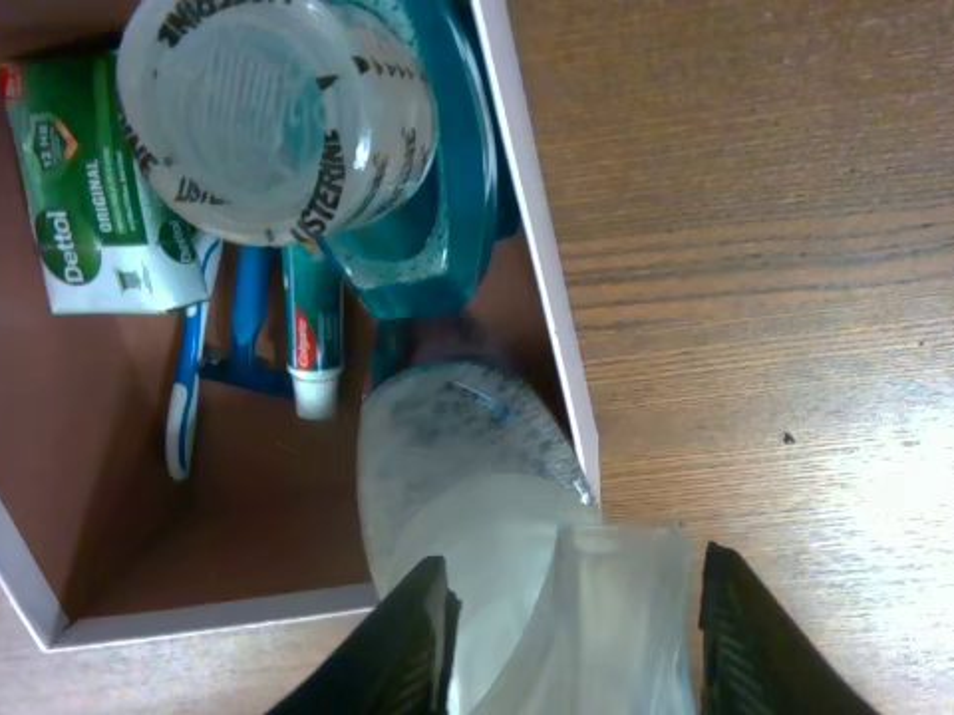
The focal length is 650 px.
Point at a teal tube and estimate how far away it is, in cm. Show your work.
Position in the image: (313, 281)
Edge pixels: (288, 333), (340, 330)
Apparent size = sqrt((340 - 288)^2 + (333 - 330)^2) = 52 px
Actual size: about 1.9 cm
Depth = focal length * actual size / apparent size = 650 * 1.9 / 52 = 23.8 cm
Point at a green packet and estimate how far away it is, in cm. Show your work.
Position in the image: (120, 249)
Edge pixels: (84, 55), (143, 313)
Apparent size = sqrt((143 - 84)^2 + (313 - 55)^2) = 265 px
Actual size: about 8.6 cm
Depth = focal length * actual size / apparent size = 650 * 8.6 / 265 = 21.1 cm
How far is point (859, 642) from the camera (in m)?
0.306
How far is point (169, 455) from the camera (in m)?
0.284
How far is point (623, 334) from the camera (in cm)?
26.3
